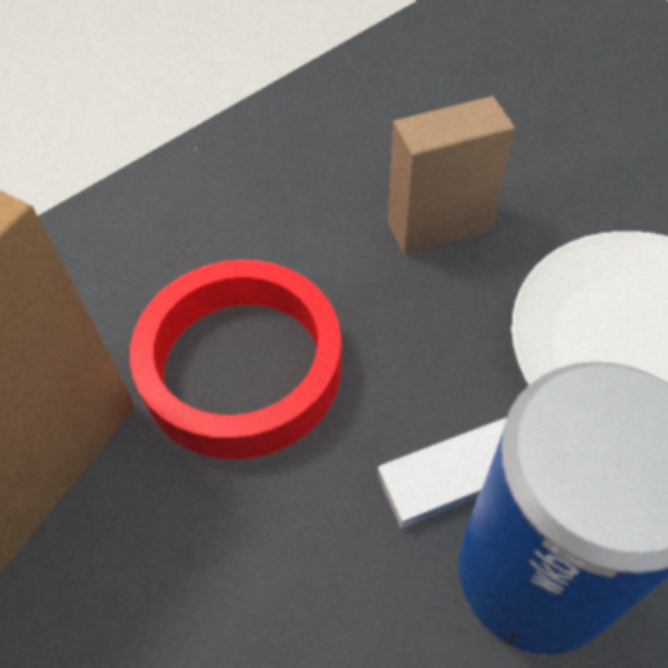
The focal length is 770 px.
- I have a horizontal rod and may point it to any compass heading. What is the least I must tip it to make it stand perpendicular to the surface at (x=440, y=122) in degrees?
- 90°
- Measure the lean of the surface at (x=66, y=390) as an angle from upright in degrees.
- 0°
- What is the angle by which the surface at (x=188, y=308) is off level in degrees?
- 90°
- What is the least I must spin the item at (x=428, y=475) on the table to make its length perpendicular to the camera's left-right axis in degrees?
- 71°
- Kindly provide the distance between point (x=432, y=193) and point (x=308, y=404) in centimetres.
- 12.4 centimeters
